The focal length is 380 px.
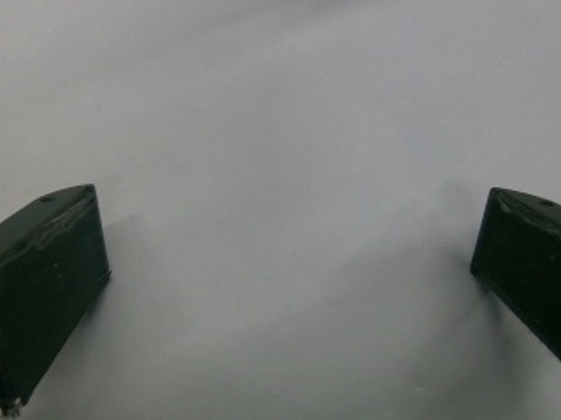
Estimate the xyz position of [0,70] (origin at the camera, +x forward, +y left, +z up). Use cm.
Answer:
(13.1, 10.0, 5.0)

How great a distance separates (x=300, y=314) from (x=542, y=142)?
0.102 metres

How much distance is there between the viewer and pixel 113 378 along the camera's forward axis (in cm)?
10.0

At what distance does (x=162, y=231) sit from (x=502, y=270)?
93mm

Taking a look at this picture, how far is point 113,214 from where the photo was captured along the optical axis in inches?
4.44

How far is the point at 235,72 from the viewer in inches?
5.33

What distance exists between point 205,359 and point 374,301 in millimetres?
52

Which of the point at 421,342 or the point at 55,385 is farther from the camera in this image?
the point at 421,342

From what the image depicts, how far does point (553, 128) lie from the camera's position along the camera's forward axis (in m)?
0.136

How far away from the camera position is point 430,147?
0.431 feet

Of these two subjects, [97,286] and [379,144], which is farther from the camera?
[379,144]

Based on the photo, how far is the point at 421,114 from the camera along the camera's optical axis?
13.5cm

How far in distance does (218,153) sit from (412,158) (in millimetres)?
65

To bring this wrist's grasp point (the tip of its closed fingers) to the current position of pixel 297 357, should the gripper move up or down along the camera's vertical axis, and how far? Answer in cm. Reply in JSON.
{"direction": "down", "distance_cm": 3.5}

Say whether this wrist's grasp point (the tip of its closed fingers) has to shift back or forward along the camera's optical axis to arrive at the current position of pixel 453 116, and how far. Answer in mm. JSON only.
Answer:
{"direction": "forward", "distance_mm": 22}

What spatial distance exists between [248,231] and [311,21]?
8.4 cm

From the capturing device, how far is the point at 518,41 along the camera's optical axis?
0.147 m

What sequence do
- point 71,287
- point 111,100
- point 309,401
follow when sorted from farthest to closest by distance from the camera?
1. point 111,100
2. point 309,401
3. point 71,287

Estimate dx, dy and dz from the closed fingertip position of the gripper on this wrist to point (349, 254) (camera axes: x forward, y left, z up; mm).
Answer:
(5, -17, -6)

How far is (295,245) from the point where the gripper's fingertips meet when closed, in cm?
0.6

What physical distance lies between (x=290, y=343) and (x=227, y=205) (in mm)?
46

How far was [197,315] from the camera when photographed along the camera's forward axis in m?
0.111

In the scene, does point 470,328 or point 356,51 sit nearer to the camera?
point 470,328

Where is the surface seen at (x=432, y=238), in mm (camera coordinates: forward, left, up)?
(110, -43, -8)

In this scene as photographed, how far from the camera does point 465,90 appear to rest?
13.9 centimetres

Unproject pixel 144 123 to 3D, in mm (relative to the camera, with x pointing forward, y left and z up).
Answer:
(128, 47, 30)

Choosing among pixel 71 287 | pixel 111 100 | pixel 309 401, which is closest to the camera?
pixel 71 287
